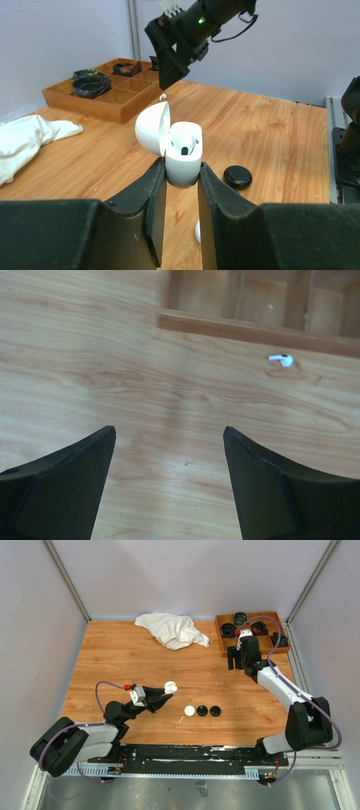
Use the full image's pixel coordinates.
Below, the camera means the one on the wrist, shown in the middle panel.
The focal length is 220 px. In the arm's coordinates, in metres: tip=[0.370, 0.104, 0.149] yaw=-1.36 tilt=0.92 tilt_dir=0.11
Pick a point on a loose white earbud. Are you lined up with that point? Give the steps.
Loose white earbud: pixel (281, 359)
Going straight down, the gripper lands at: (159, 424)
Offset right in the picture: about 0.164 m
Offset up in the picture: about 0.086 m
Picture right, in the arm's axes = (cos(yaw), sin(yaw)) = (cos(-1.36), sin(-1.36)) = (0.209, -0.978)
Picture up, in the arm's axes = (-sin(yaw), cos(yaw)) = (0.978, 0.209)
Move = offset right * picture right + offset up * picture up = 0.164 * (0.209, -0.978) + 0.086 * (0.978, 0.209) = (0.118, -0.142) m
New position = tip + move = (0.370, 0.104) + (0.118, -0.142) = (0.488, -0.038) m
Length of the move = sqrt(0.118^2 + (-0.142)^2) = 0.185 m
Lined up (within 0.02 m)? 0.185 >= 0.02, so no
